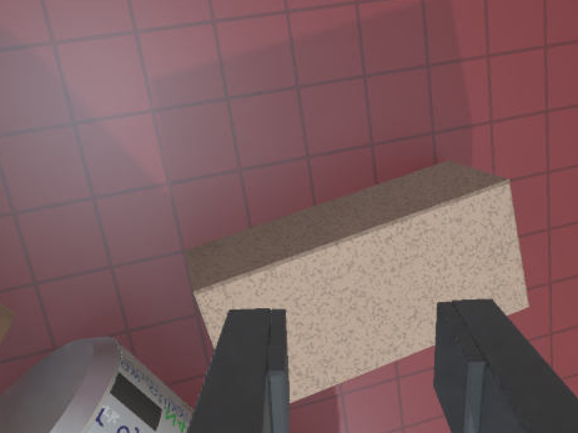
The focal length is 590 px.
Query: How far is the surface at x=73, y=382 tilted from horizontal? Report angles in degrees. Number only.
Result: 90
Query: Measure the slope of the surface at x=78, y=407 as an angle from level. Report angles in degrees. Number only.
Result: 68
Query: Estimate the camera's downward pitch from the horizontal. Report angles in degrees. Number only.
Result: 71
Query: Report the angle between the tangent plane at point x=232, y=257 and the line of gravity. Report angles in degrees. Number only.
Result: 0
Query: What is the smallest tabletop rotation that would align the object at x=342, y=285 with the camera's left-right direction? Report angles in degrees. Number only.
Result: 16
